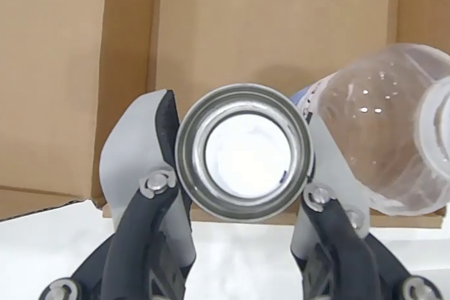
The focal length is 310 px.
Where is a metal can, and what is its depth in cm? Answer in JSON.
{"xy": [243, 142], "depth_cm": 10.3}
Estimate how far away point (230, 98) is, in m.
0.105
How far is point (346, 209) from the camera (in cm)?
9.5
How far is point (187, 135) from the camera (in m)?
0.104
